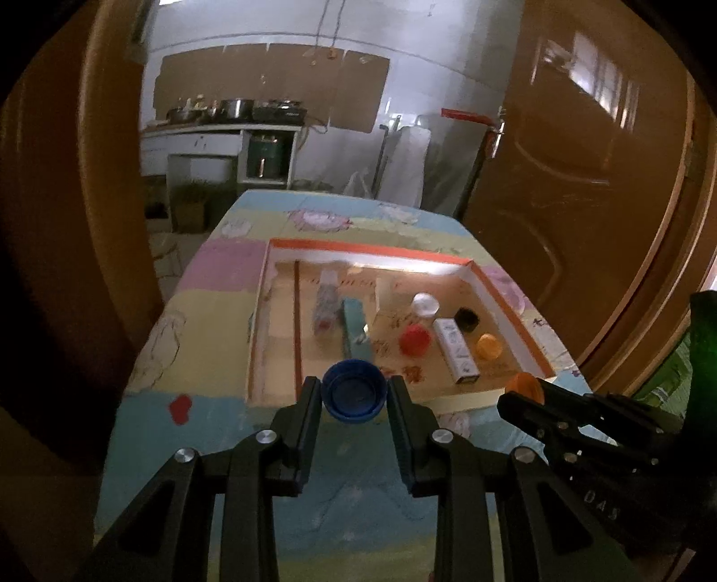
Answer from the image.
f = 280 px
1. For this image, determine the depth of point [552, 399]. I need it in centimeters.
14.1 cm
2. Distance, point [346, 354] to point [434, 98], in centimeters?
227.4 cm
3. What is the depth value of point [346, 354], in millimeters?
247 mm
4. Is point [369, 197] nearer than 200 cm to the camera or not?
yes
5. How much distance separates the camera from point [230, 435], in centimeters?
16.7 cm
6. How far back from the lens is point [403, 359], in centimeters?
25.7 cm
